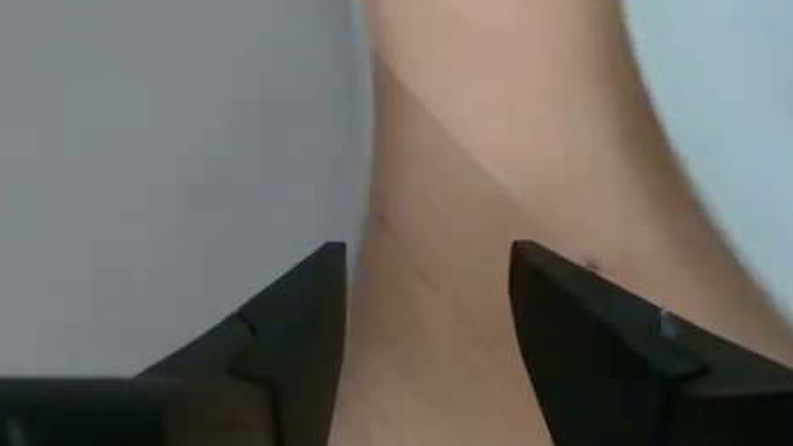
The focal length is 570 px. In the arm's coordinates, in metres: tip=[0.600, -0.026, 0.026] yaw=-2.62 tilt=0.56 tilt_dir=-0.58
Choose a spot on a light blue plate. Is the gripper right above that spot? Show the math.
Light blue plate: pixel (786, 58)
Spot straight below the gripper: (438, 259)
Gap right in the picture ≈ 0.068 m
Gap up in the picture ≈ 0.038 m
Picture right, in the arm's axes = (cos(yaw), sin(yaw)) = (cos(-2.62), sin(-2.62)) = (-0.867, -0.498)
Picture up, in the arm's axes = (-sin(yaw), cos(yaw)) = (0.498, -0.867)
Move = gap right × picture right + gap up × picture up = 0.068 × (-0.867, -0.498) + 0.038 × (0.498, -0.867) = (-0.040, -0.067) m
Goal = tip + move = (0.600, -0.026) + (-0.040, -0.067) = (0.560, -0.093) m
Distance to move = √((-0.040)² + (-0.067)²) = 0.078 m
Lined up (within 0.02 m)? 0.078 ≥ 0.02, so no
